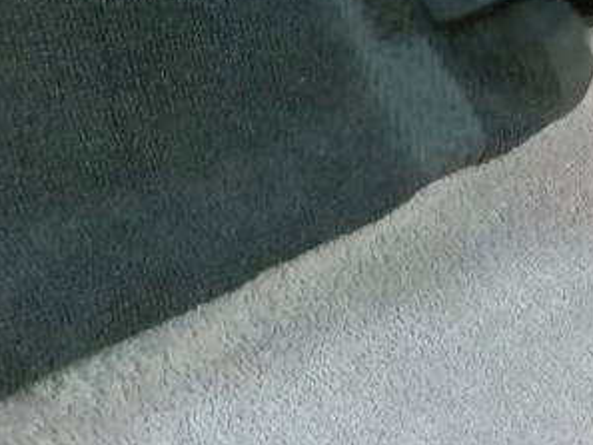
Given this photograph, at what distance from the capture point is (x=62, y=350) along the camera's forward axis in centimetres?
30.6

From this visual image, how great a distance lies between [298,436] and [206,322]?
0.041 m

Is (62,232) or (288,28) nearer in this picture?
(62,232)

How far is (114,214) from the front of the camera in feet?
1.054

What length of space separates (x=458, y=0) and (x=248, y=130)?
0.262 feet

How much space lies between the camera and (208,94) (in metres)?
0.345

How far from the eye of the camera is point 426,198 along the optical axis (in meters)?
0.379

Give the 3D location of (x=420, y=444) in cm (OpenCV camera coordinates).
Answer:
(3.7, 6.6, 35.6)

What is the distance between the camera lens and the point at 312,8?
0.369 meters

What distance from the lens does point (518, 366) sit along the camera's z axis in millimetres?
383

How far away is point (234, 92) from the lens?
0.348m

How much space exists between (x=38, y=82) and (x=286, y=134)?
0.237 feet

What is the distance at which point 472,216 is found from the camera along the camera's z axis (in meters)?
0.386

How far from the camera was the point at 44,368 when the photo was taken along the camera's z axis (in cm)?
30.3

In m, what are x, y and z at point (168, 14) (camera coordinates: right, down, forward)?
(-0.035, -0.057, 0.343)

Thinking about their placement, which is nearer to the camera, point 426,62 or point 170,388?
point 170,388

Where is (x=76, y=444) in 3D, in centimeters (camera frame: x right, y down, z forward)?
(-5.5, 5.5, 30.3)

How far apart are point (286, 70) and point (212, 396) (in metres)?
0.098

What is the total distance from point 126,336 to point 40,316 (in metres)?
0.023

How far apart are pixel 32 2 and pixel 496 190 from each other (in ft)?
0.516
